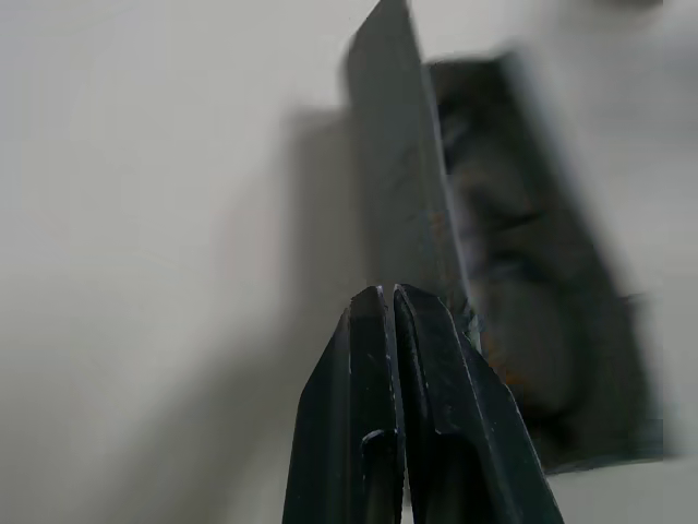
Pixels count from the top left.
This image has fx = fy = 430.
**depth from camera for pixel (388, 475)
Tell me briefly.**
2.3 inches, roughly.

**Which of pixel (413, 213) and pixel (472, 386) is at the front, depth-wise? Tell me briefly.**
Pretty sure it's pixel (472, 386).

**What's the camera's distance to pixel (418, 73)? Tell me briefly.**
About 4.7 inches.

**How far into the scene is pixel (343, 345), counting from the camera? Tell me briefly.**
Looks like 2.8 inches.

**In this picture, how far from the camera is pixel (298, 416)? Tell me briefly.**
2.5 inches.

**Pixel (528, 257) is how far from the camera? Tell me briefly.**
The camera is 5.1 inches from pixel (528, 257).

